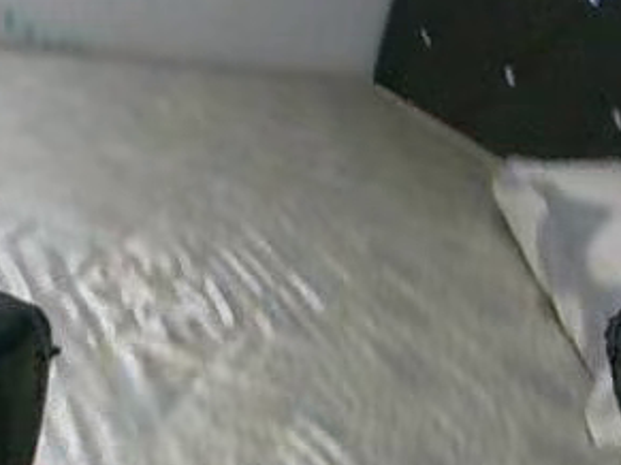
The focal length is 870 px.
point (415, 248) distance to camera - 115 centimeters
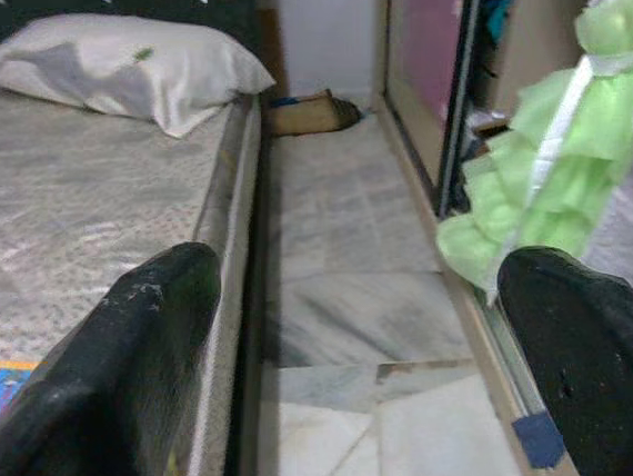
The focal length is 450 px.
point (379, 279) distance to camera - 107 centimeters
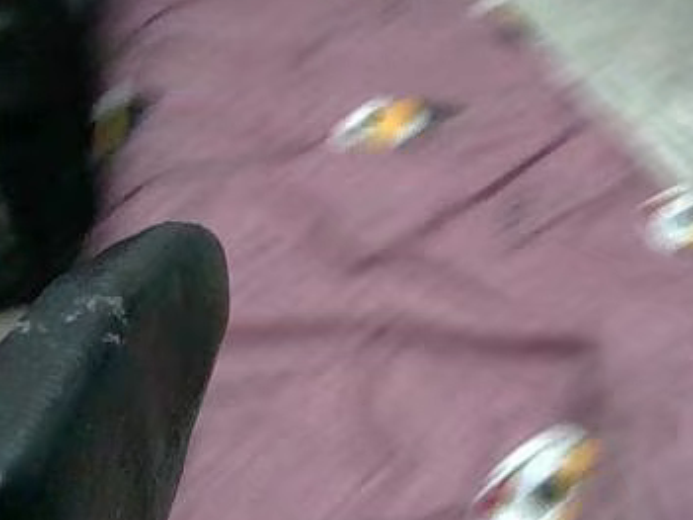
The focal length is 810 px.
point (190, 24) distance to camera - 96 centimeters
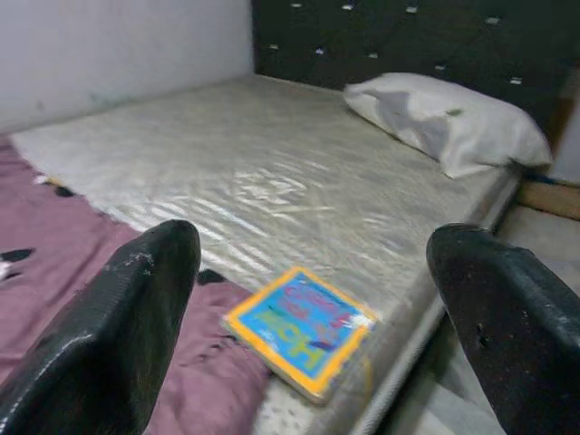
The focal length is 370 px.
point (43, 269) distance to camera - 59 centimeters
